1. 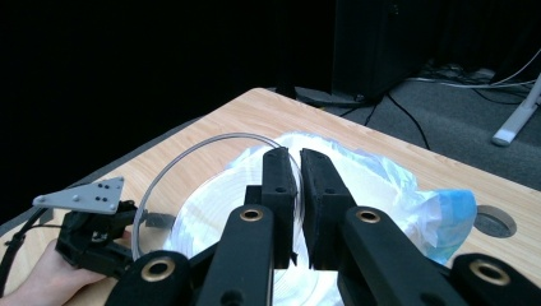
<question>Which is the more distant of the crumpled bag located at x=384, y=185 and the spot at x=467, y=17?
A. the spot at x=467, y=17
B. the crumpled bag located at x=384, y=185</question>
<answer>A. the spot at x=467, y=17</answer>
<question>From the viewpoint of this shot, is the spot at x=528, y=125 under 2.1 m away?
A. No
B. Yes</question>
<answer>B. Yes</answer>
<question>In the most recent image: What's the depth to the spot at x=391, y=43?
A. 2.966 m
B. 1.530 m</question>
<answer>B. 1.530 m</answer>
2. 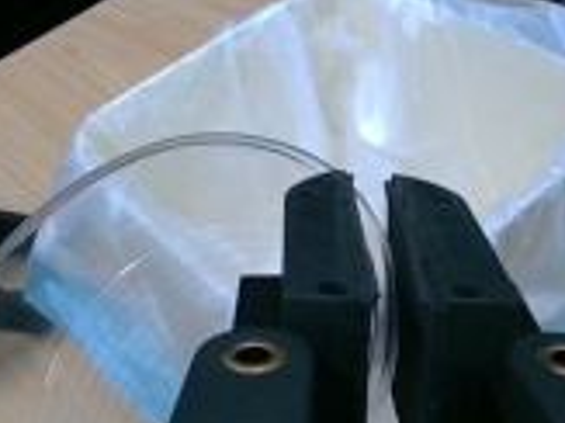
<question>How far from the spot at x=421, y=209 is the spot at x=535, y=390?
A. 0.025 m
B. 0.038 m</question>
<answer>B. 0.038 m</answer>
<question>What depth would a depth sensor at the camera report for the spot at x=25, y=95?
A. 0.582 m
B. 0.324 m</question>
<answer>A. 0.582 m</answer>
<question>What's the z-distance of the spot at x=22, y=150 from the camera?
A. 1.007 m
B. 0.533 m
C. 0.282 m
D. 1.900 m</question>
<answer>B. 0.533 m</answer>
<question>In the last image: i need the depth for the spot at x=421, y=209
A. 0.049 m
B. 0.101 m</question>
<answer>B. 0.101 m</answer>
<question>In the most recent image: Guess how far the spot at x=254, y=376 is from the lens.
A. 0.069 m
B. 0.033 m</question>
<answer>A. 0.069 m</answer>
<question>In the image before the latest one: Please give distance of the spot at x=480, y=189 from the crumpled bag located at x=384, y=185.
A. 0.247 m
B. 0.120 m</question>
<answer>A. 0.247 m</answer>
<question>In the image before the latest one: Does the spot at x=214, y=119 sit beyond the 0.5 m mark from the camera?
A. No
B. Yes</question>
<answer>B. Yes</answer>
